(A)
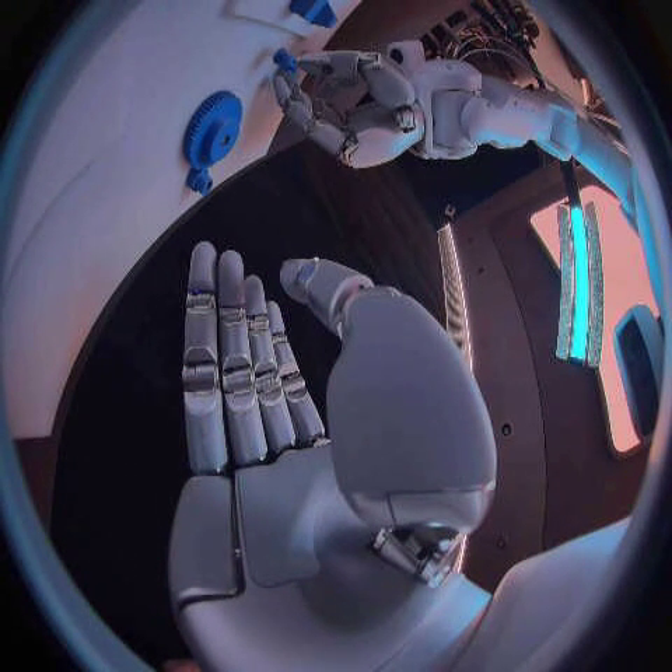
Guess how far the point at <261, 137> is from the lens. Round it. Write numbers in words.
Twenty centimetres

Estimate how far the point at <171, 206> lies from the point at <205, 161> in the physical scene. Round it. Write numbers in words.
Five centimetres

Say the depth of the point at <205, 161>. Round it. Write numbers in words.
Twelve centimetres

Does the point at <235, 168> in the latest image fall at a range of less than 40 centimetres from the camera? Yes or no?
Yes

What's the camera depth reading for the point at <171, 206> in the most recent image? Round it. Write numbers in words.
Thirteen centimetres

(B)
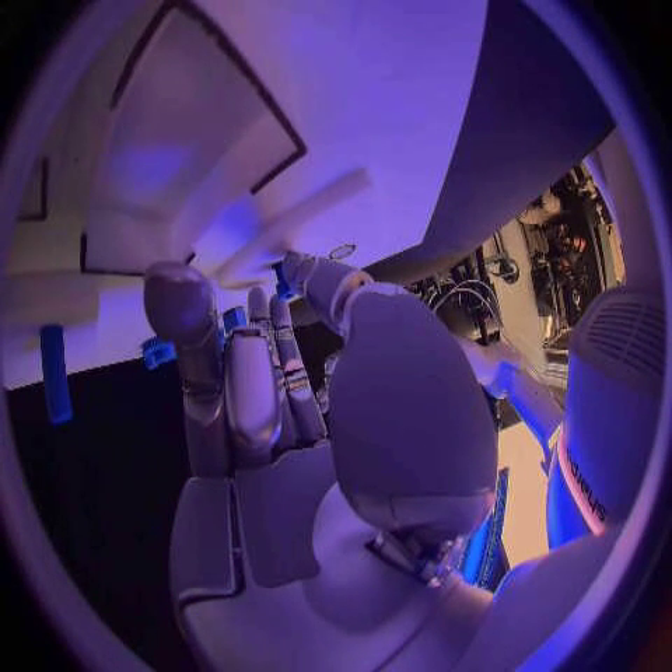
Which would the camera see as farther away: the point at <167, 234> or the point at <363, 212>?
The point at <363, 212>

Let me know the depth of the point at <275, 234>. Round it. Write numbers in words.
Nine centimetres

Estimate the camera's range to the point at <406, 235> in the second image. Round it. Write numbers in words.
Seventeen centimetres

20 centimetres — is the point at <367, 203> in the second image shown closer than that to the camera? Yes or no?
Yes

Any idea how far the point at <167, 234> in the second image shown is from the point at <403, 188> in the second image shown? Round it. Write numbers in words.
Twelve centimetres

